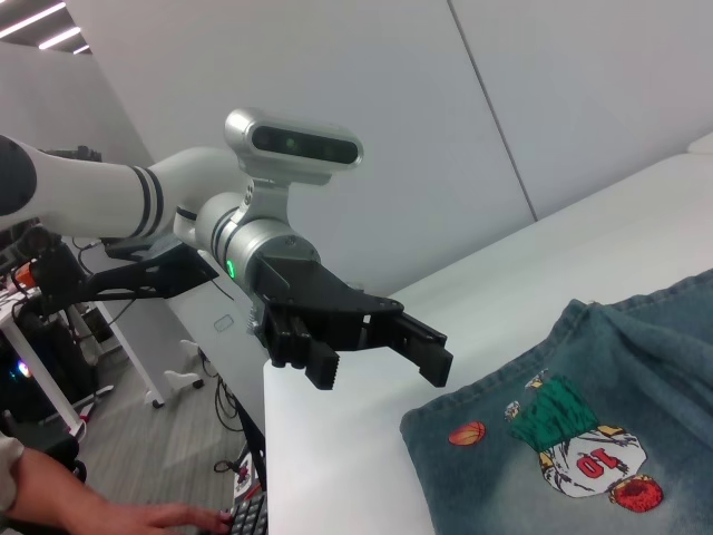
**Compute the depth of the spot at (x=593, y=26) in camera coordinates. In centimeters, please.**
79.8cm

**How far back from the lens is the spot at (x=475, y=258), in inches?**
32.9in

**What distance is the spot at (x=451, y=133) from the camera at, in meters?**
0.812m

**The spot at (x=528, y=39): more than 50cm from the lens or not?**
yes

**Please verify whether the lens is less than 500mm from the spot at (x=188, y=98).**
no

